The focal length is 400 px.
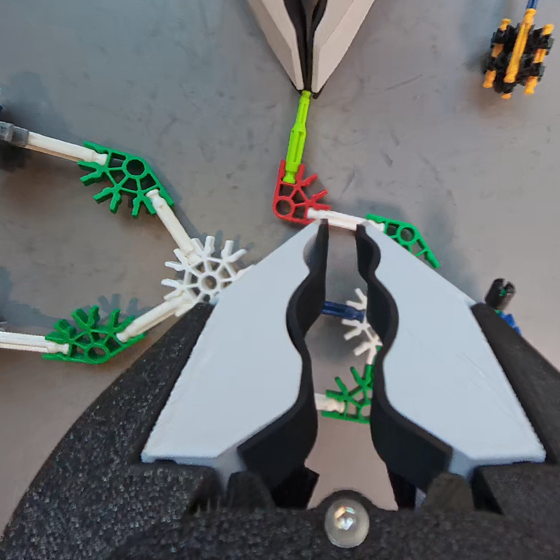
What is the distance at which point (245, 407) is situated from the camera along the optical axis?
0.074m

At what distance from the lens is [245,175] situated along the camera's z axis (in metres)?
0.171

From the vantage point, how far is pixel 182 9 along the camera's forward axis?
16.1 centimetres

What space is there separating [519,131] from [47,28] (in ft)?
0.640

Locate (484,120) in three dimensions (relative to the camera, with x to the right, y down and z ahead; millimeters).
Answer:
(89, -69, 157)

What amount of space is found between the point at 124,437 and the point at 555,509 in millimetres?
68

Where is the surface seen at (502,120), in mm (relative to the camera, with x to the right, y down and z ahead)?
(97, -69, 156)

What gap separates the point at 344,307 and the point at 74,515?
0.123 meters

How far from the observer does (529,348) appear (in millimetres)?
77

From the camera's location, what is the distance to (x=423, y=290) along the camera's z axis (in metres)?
0.097

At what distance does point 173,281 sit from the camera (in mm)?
178

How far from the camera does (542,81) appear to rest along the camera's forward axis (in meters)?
0.152

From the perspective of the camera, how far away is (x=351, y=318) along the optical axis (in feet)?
0.563

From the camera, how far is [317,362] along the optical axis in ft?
0.607

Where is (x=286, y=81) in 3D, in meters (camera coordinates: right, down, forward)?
(0.004, -0.082, 0.162)
